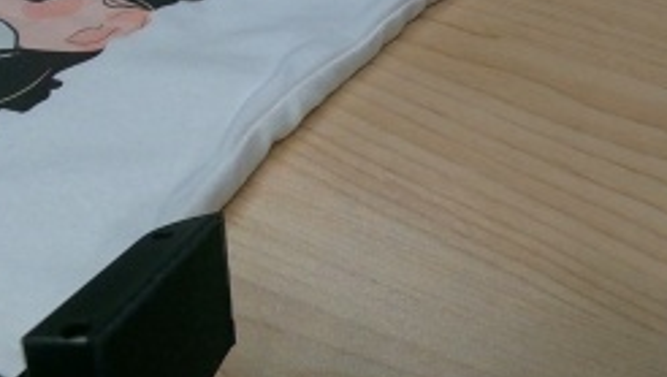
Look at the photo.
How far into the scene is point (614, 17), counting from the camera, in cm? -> 19.5 cm
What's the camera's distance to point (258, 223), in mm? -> 149 mm
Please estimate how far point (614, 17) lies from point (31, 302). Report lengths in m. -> 0.192 m
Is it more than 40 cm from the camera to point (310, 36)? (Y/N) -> N
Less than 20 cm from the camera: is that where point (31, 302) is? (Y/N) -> Y
